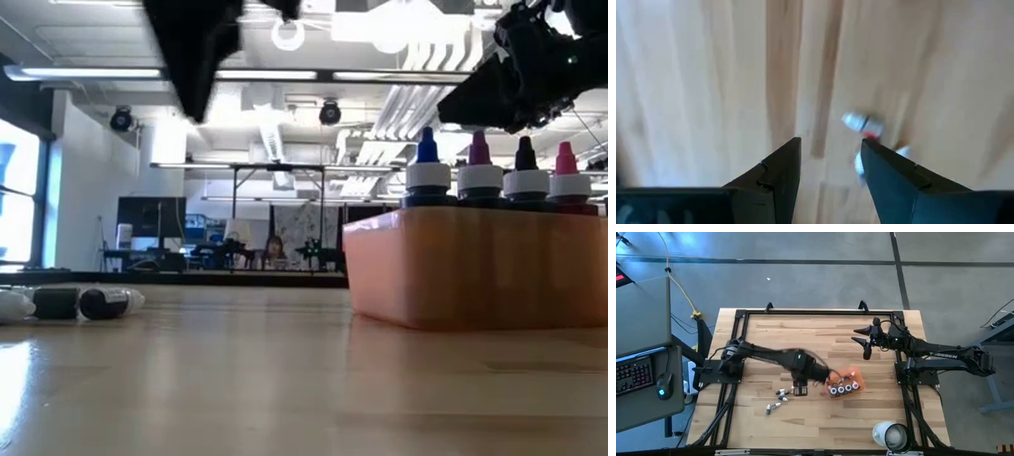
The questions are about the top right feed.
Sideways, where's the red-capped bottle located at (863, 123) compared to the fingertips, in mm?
Right: 46 millimeters
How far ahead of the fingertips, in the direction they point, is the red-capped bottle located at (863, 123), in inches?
5 inches
